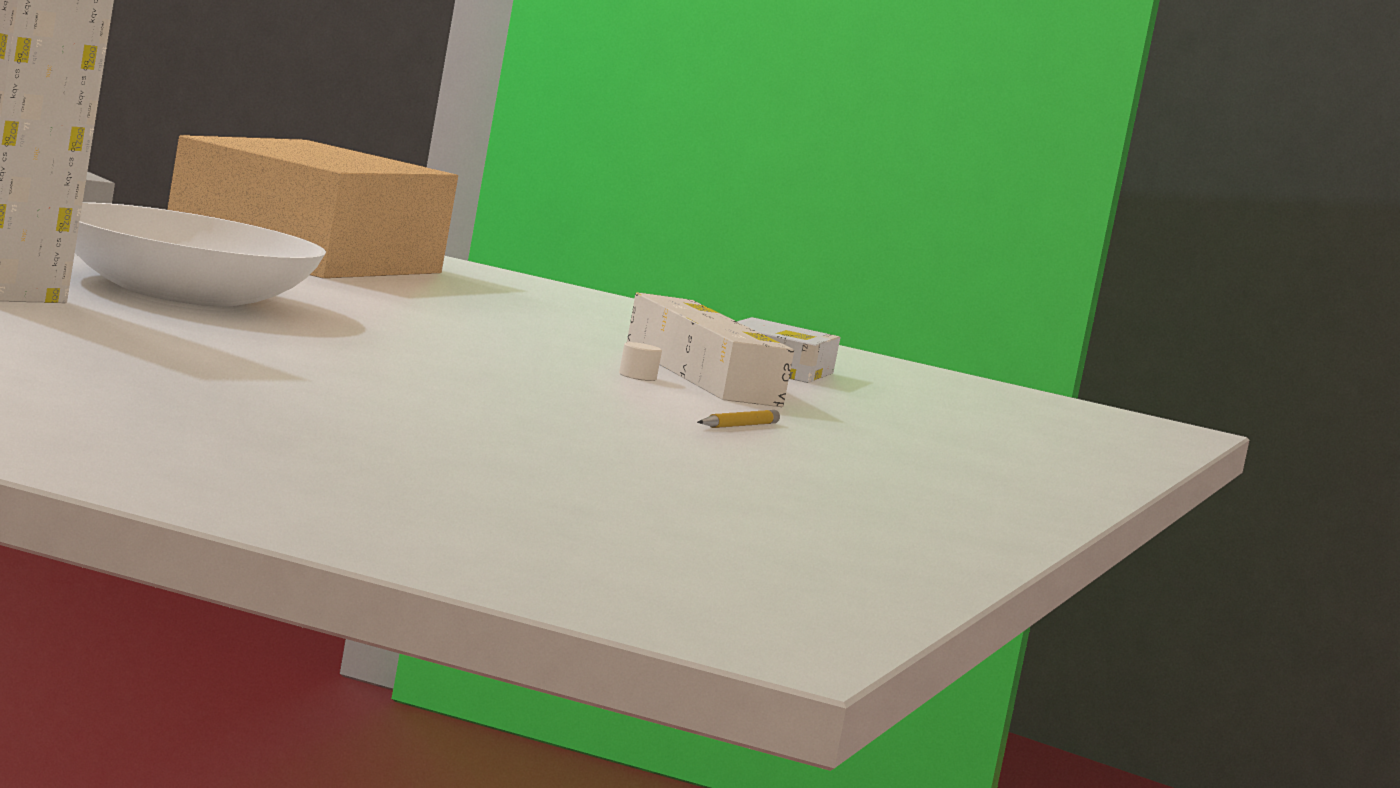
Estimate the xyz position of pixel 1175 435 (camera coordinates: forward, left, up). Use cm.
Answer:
(224.4, -36.1, -3.2)

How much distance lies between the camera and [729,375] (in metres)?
1.993

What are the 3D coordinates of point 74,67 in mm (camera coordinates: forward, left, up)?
(1845, 390, 204)

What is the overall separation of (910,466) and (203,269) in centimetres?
48.0

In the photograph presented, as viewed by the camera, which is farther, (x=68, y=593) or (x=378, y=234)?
(x=68, y=593)

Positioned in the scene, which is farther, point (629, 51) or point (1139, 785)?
point (1139, 785)

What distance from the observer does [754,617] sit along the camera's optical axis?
1354mm

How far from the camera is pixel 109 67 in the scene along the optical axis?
5.465m

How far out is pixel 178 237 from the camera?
6.859ft

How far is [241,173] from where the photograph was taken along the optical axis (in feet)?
7.389

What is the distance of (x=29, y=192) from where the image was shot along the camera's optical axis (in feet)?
6.039

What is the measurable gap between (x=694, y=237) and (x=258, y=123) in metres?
1.692

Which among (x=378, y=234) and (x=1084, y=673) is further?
(x=1084, y=673)

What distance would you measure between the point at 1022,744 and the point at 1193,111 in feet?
3.166

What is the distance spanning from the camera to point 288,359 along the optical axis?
1829mm

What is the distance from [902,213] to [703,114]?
0.291 m

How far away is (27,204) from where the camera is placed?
184.2 cm
